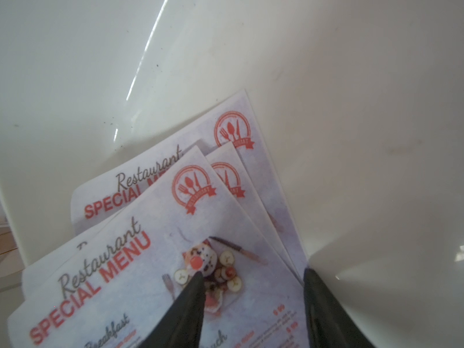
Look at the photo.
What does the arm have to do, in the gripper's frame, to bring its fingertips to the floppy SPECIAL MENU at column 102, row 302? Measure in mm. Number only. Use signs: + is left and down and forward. +84, +18, +1
